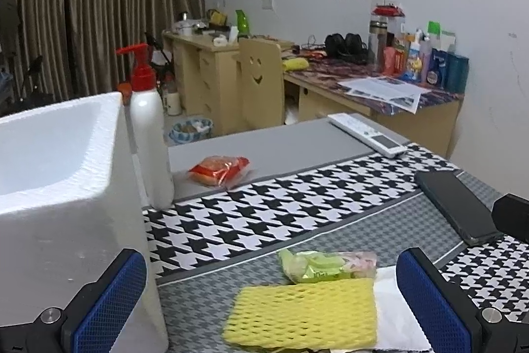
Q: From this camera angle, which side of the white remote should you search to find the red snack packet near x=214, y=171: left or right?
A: left
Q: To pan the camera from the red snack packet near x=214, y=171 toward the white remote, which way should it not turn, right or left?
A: left
